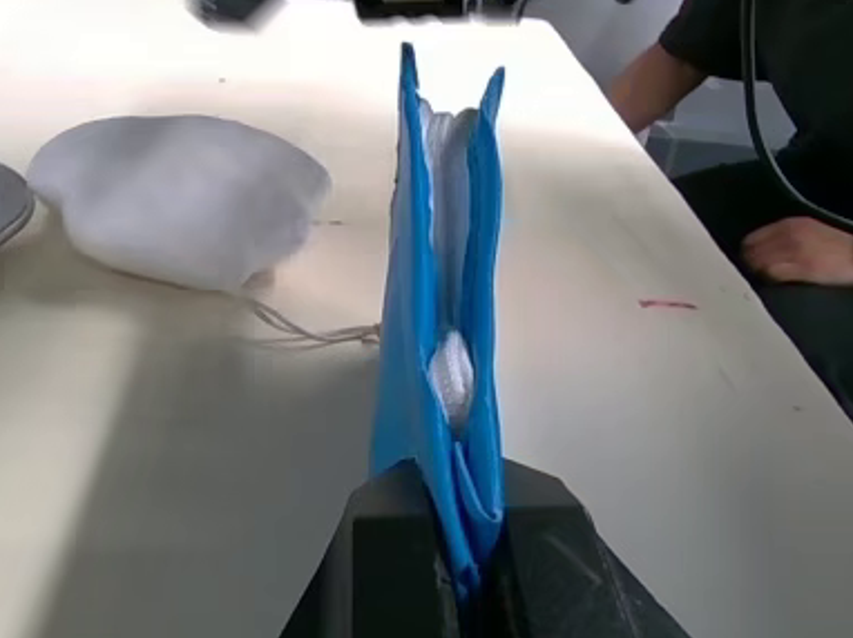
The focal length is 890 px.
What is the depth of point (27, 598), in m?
0.169
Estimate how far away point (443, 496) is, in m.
0.077
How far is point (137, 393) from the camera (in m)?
0.228
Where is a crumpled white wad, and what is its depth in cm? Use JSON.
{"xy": [177, 197], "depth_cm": 26.8}
